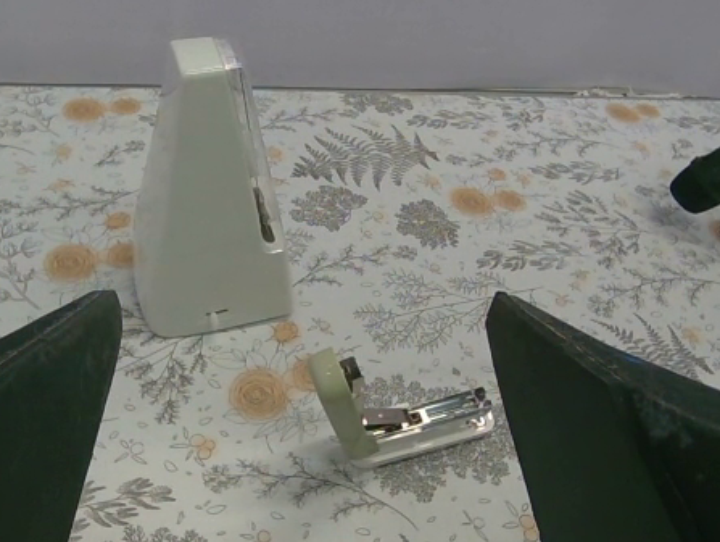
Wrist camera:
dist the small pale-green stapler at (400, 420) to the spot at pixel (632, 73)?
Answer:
approximately 62 cm
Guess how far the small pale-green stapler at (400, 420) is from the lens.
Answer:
approximately 40 cm
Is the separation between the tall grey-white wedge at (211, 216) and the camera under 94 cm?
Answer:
yes
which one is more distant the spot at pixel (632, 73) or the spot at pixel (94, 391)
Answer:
the spot at pixel (632, 73)
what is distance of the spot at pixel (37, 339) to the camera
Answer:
approximately 10 cm
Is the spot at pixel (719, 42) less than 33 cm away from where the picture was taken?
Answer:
no
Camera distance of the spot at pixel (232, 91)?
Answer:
approximately 34 cm
